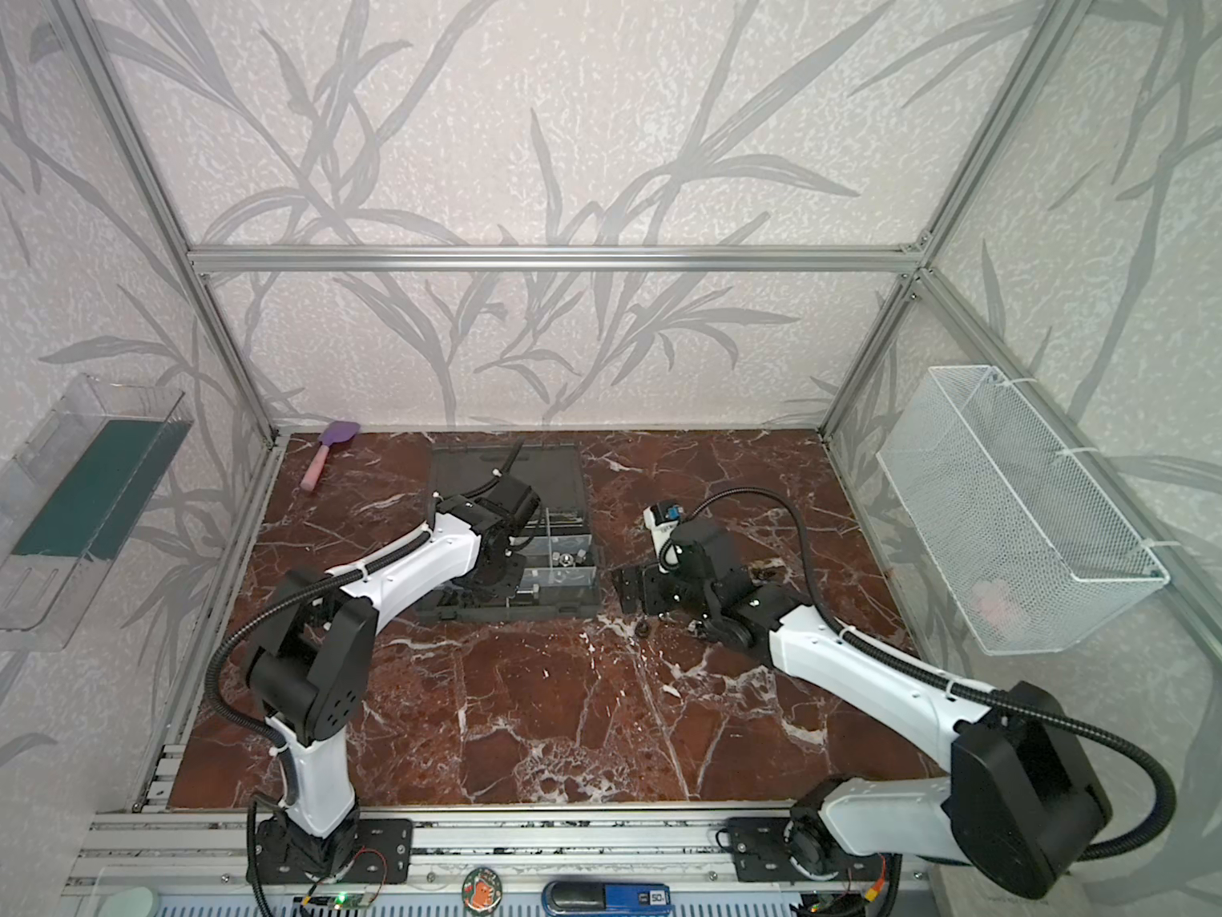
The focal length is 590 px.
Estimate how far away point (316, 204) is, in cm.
91.5
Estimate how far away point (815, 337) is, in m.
1.121
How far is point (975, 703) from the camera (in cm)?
45.2
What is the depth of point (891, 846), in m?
0.573
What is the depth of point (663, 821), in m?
0.790
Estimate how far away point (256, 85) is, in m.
0.792
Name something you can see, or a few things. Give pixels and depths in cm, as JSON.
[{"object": "white wire mesh basket", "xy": [1061, 569], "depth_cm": 60.9}, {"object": "blue black usb device", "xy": [567, 896], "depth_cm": 67.3}, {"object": "aluminium frame crossbar", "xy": [858, 260], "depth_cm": 96.5}, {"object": "round orange badge", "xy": [483, 887], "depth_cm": 72.4}, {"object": "purple pink brush", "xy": [340, 430], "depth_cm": 125.5}]
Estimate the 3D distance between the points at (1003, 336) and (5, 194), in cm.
127.7
